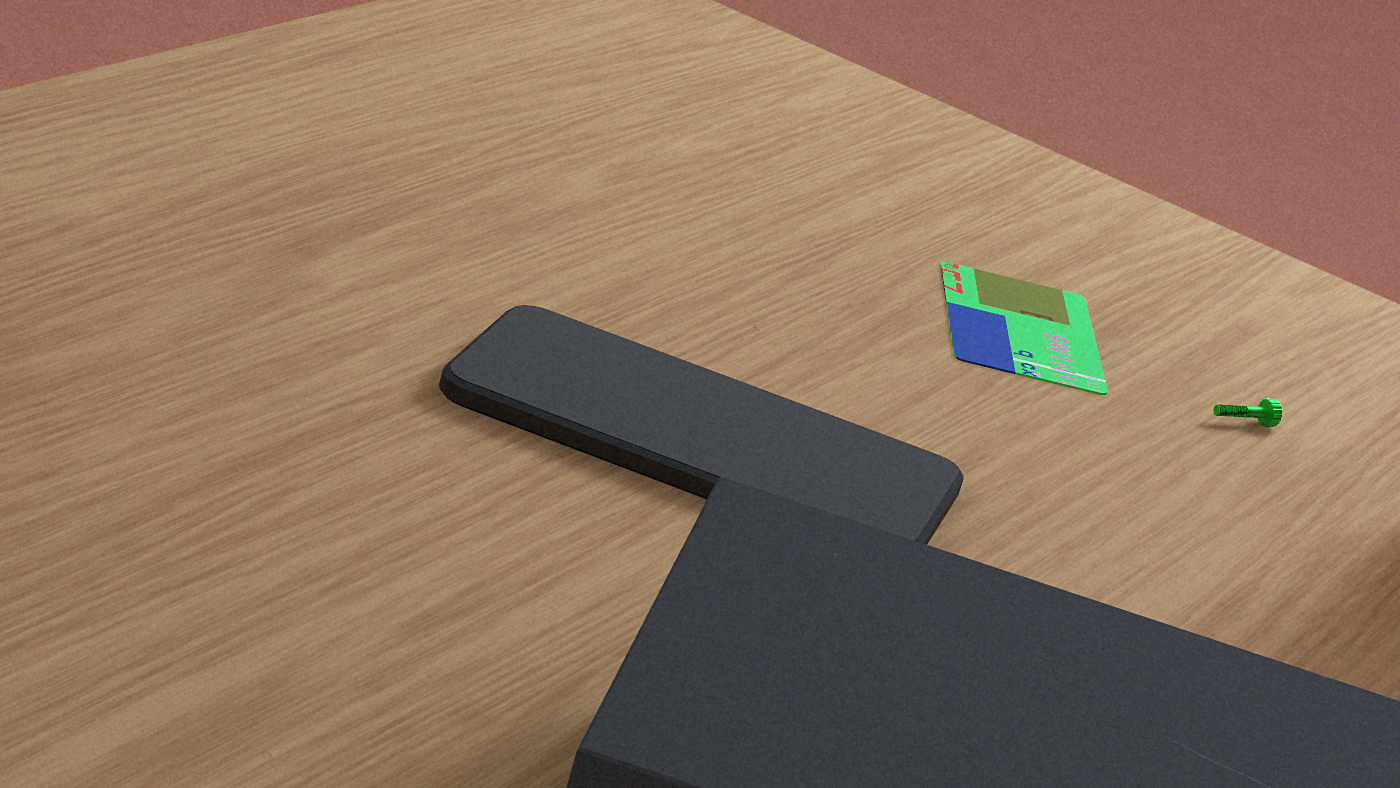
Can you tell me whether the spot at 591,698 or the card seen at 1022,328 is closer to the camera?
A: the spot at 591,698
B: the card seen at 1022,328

A

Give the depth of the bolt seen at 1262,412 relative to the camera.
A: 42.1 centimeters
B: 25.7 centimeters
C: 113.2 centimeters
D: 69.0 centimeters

C

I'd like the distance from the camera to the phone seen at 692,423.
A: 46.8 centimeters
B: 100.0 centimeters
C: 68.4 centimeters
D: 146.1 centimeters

B

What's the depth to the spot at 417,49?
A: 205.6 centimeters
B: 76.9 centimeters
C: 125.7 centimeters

C

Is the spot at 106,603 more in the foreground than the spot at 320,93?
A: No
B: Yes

B

